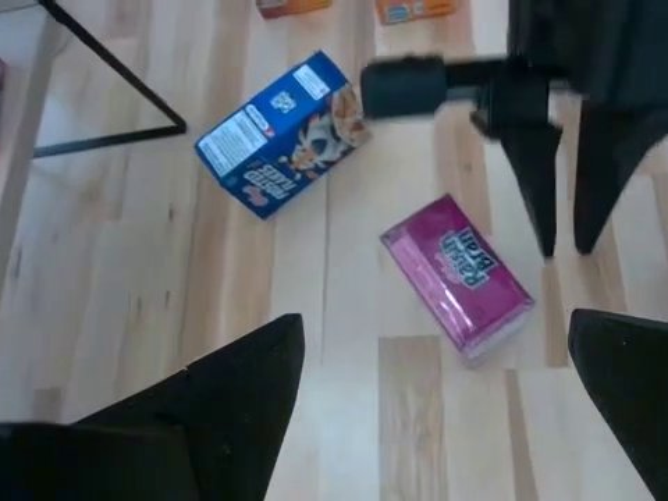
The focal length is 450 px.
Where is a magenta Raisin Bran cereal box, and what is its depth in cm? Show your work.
Position in the image: (478, 299)
Opposite edges: (425, 302), (492, 253)
Size in pixels = √((492 - 425)² + (302 - 253)²) = 83 px
True size ≈ 4.0 cm
Distance = focal length × true size / size in pixels = 450 × 4.0 / 83 = 21.7 cm
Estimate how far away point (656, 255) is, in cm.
32.1
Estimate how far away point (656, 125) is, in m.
0.182
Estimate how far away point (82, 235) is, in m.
0.413
